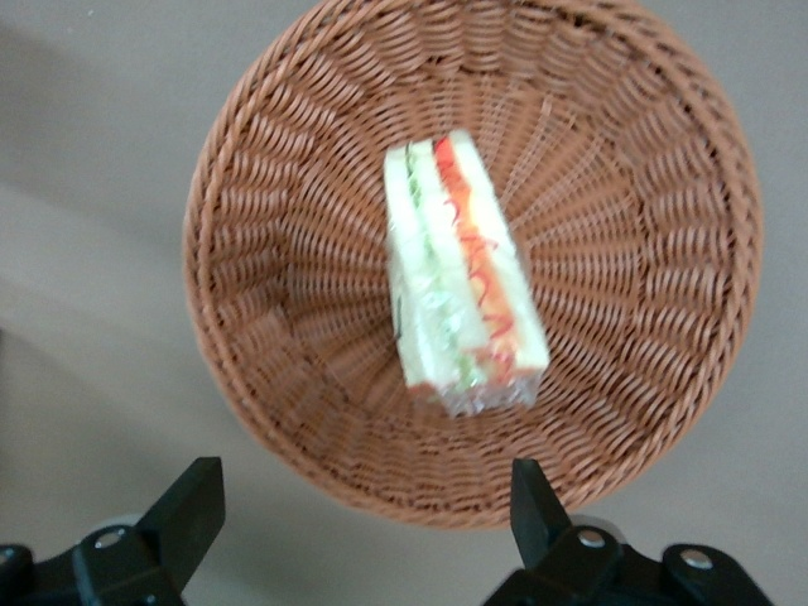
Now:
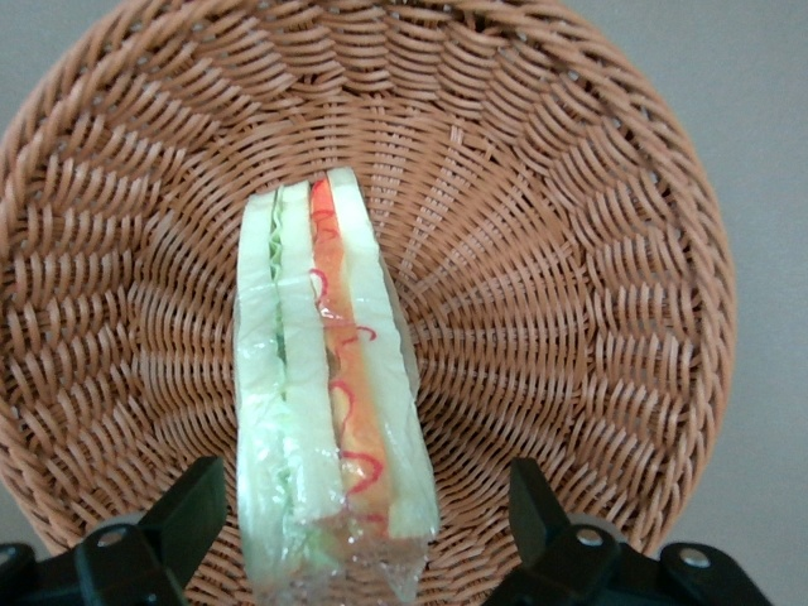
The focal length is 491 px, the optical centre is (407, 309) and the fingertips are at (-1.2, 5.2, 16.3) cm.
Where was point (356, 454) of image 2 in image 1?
[492, 316]
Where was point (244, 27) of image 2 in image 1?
[399, 21]
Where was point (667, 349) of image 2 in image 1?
[705, 278]
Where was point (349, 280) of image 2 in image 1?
[474, 209]
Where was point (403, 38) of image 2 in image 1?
[515, 31]
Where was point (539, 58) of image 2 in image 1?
[621, 49]
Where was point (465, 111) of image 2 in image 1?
[555, 88]
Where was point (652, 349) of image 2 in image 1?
[692, 279]
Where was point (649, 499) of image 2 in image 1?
[683, 395]
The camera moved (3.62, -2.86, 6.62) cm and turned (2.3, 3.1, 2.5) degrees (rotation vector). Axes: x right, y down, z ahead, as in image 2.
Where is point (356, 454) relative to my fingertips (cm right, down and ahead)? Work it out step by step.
Same point in image 1: (492, 316)
Lens distortion: small
Corrected for the turn = (492, 316) rotated by (-2.3, -3.1, -2.5) degrees = (466, 332)
Shift in y = 332 − 454 = -122 px
Pixels from centre = 332 − 309 = 23 px
Depth = (focal length × move down − pixels from centre × move ahead) ÷ shift = (491 × (-2.86) − 23 × 6.62) ÷ (-122) = (-1404.26 − 152.26) ÷ (-122) = -1556.52 ÷ (-122) = 12.8 cm
Right of the camera = (x − centre x) × depth ÷ focal length = (356 − 407) × 12.8 ÷ 491 = -1.3 cm
Down from the camera = (y − centre y) × depth ÷ focal length = (454 − 309) × 12.8 ÷ 491 = 3.8 cm
Offset = (right, down, depth) − fingertips = (-1.3, 3.8, 12.8) − (-1.2, 5.2, 16.3) = (-0.1, -1.4, -3.5) cm
Is that point where the fingertips would close? no
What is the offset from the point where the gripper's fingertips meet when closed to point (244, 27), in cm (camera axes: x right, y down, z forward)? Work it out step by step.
Same point in image 1: (399, 21)
Lens distortion: small
Corrected for the turn = (399, 21) rotated by (-2.3, -3.1, -2.5) degrees = (361, 47)
Shift in x = 361 − 244 = 117 px
Pixels from centre = 361 − 407 = -46 px
Depth = (focal length × move right − pixels from centre × move ahead) ÷ shift = (491 × 3.62 − (-46) × 6.62) ÷ 117 = (1777.42 − (-304.52)) ÷ 117 = 2081.94 ÷ 117 = 17.8 cm
Right of the camera = (x − centre x) × depth ÷ focal length = (244 − 407) × 17.8 ÷ 491 = -5.9 cm
Down from the camera = (y − centre y) × depth ÷ focal length = (27 − 309) × 17.8 ÷ 491 = -10.2 cm
Offset = (right, down, depth) − fingertips = (-5.9, -10.2, 17.8) − (-1.2, 5.2, 16.3) = (-4.7, -15.4, 1.5) cm
Is that point where the fingertips would close? no
